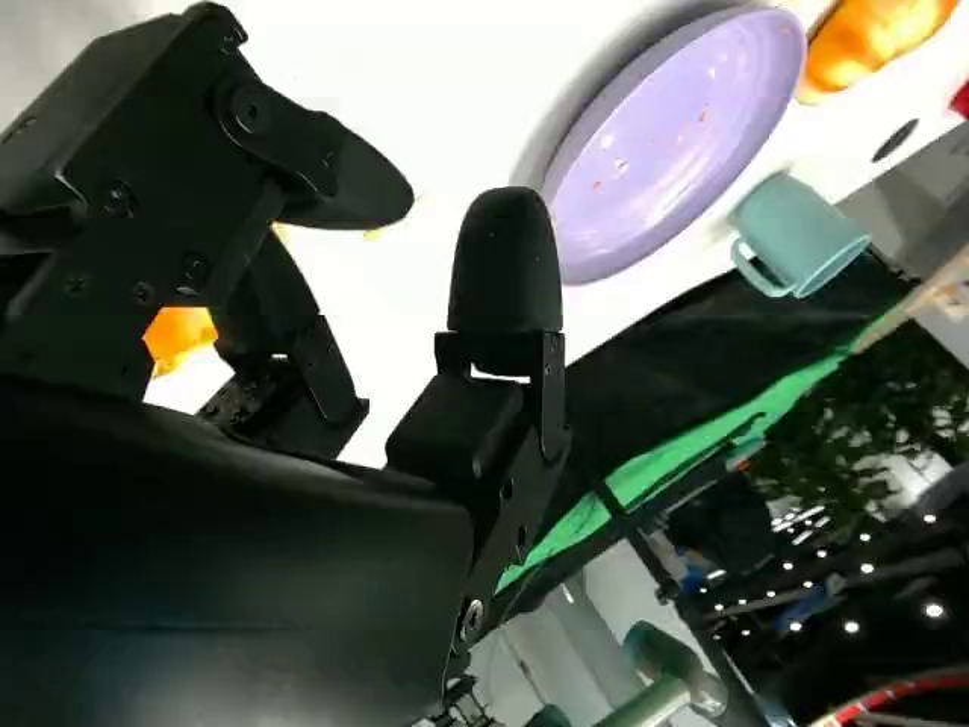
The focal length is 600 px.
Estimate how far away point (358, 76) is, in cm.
22.5
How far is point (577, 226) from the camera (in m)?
0.383
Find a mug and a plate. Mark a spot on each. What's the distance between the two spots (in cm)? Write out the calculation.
Mug: pixel (795, 234), depth ~ 52.3 cm
Plate: pixel (682, 137), depth ~ 37.3 cm
Offset in the image plane ~ 15.3 cm
Depth offset = 52.3 - 37.3 = 15.0 cm
Distance = sqrt(offset in the image plane**2 + depth offset**2) = sqrt(15.3**2 + 15.0**2) = 21.4 cm
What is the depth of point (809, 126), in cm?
49.5
